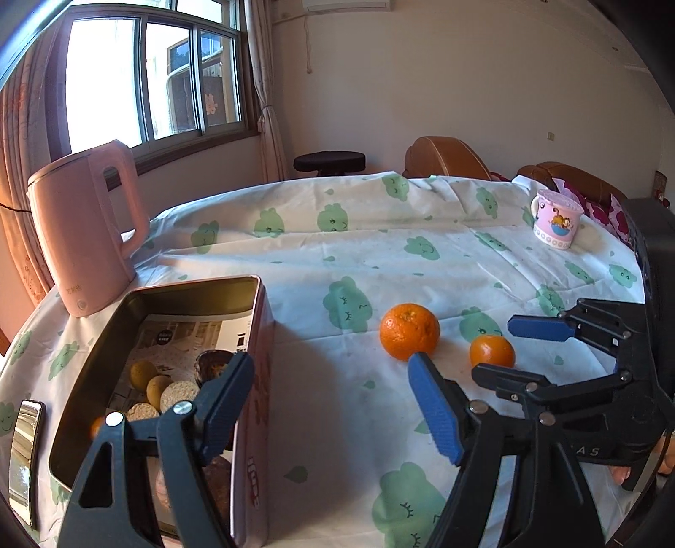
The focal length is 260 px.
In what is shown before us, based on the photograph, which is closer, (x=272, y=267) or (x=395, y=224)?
(x=272, y=267)

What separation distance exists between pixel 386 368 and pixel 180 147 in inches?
61.80

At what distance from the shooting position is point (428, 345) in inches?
6.65

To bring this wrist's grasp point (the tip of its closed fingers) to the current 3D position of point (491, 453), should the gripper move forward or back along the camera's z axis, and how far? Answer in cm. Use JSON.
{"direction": "back", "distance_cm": 8.1}

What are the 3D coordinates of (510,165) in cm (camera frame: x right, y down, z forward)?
(181.2, -123.8, 190.5)

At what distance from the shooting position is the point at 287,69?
5.785 ft

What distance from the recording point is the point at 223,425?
7.3 cm

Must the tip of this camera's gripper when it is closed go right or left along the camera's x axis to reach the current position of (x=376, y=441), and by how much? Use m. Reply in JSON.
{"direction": "right", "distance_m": 0.029}

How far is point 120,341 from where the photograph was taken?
18.0 cm

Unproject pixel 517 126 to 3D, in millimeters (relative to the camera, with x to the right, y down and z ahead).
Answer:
(1830, -1582, 1636)

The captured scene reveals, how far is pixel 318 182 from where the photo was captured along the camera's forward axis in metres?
0.38

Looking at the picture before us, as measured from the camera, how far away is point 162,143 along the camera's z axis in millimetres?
1034

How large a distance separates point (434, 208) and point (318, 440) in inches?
14.14

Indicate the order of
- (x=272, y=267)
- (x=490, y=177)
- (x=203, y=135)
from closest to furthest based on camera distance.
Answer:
(x=272, y=267), (x=490, y=177), (x=203, y=135)

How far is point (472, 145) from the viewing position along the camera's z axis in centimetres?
191.1

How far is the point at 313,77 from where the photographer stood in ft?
5.91

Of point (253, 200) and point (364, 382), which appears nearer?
point (364, 382)

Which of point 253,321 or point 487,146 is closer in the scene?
point 253,321

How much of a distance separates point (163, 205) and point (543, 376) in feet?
4.93

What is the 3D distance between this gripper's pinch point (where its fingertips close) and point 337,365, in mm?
61

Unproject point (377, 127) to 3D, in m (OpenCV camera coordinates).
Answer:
(0.437, -1.484, 2.023)

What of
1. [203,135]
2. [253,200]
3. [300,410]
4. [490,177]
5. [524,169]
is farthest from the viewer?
[524,169]

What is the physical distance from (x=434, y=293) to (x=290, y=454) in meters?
0.20

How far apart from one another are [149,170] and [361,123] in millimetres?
1857

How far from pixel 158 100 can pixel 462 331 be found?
5.690ft

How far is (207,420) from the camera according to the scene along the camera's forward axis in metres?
0.07

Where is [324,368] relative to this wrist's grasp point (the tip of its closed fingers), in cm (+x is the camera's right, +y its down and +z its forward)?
(-0.4, 2.5, 5.5)
